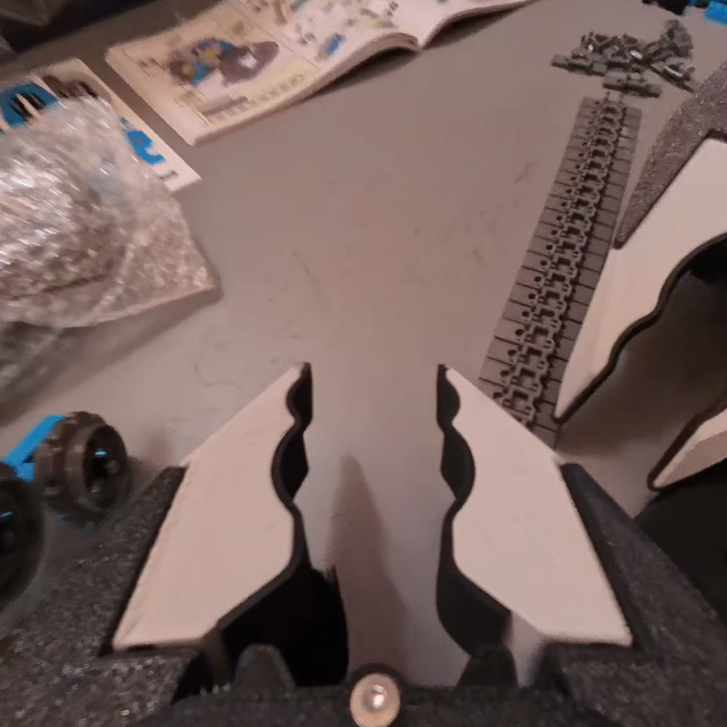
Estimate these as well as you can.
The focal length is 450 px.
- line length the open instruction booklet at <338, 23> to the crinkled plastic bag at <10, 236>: 27.0 cm
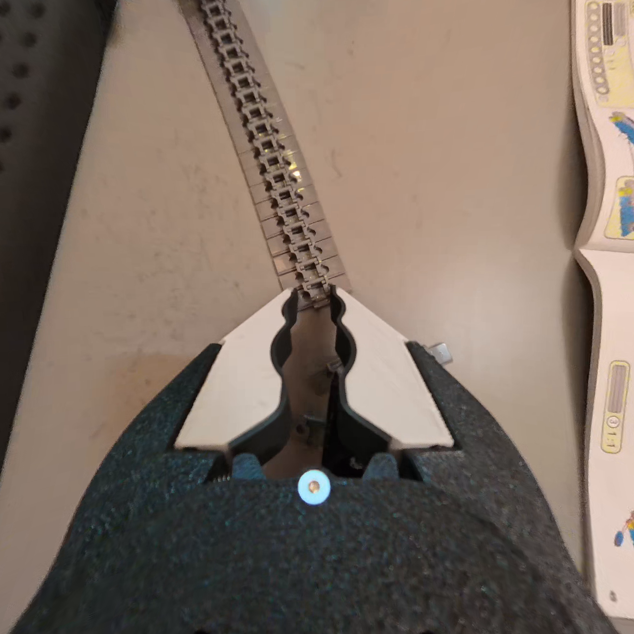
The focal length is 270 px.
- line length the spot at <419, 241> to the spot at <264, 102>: 13.7 cm
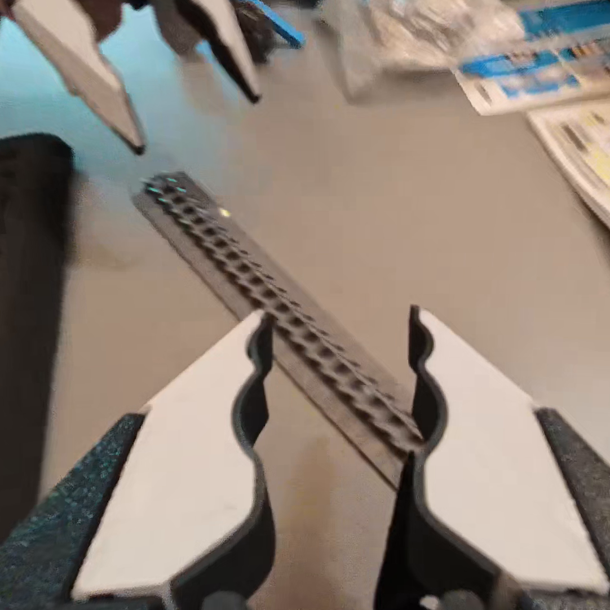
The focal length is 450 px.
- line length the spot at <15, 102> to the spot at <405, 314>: 35.0 cm
